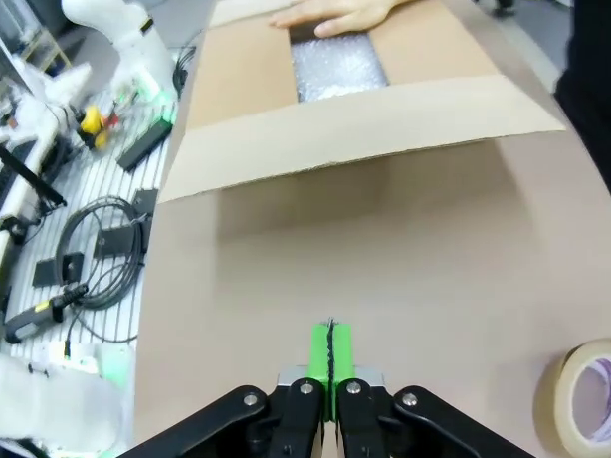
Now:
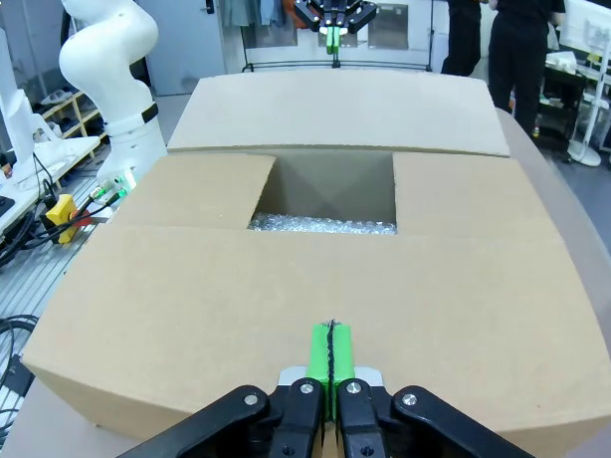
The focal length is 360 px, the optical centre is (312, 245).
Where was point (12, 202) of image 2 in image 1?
[34, 141]
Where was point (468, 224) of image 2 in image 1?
[403, 23]
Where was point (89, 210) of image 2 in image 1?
[115, 111]
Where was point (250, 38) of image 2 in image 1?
out of view
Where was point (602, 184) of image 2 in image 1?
[547, 18]
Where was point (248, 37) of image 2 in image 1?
out of view
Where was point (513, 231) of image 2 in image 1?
[429, 23]
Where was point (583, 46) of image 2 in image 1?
out of view
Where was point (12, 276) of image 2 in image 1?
[62, 189]
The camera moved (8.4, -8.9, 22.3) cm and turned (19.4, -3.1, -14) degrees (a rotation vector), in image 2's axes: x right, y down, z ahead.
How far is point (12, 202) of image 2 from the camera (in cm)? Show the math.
In image 1: (34, 141)
Lens distortion: too large to triangulate
Estimated depth ≈ 67.5 cm
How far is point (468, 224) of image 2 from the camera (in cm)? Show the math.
In image 1: (403, 23)
Lens distortion: too large to triangulate
Estimated depth ≈ 23.0 cm
